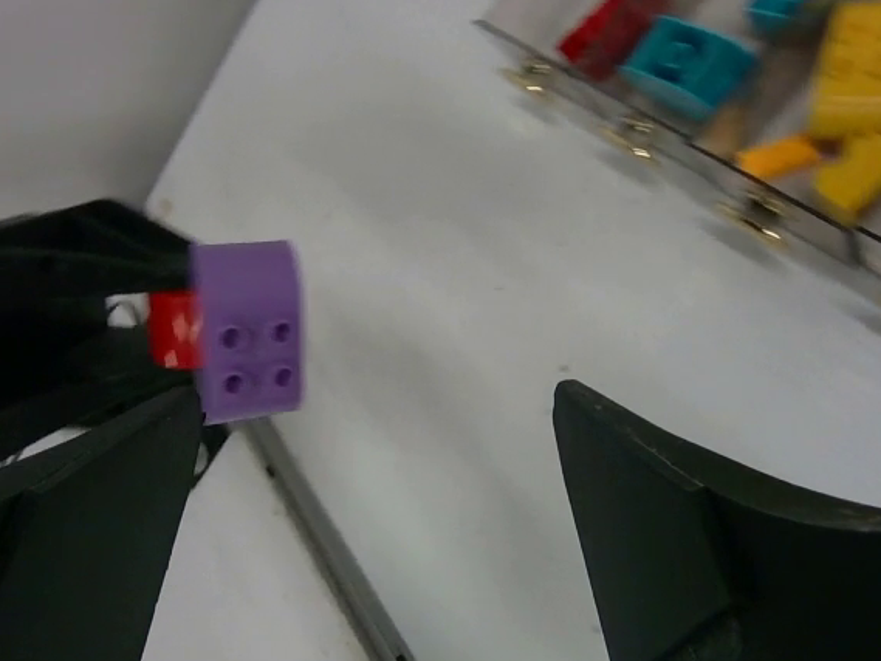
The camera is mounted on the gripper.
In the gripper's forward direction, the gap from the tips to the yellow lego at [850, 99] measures 16.0 centimeters.
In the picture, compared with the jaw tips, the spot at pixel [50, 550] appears lower.
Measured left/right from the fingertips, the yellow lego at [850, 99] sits 20.3 centimeters right.
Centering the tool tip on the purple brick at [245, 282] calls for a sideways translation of 4.2 centimeters left.
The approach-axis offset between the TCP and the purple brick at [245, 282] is 4.9 centimeters.
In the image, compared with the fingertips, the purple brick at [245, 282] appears higher.
